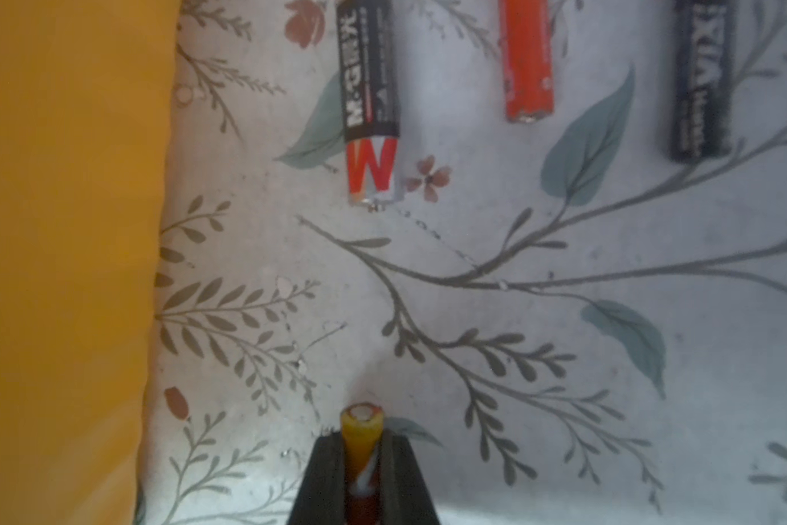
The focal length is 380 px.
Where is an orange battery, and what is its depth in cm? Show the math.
Pixel: (523, 51)
Edge pixels: (500, 16), (548, 13)
Apparent size = sqrt((548 - 500)^2 + (16 - 13)^2) = 48 px
True size ≈ 1.0 cm
Depth = focal length * true size / apparent size = 380 * 1.0 / 48 = 7.9 cm
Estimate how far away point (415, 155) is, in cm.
9.9
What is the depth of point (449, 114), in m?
0.097
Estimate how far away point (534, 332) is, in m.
0.098
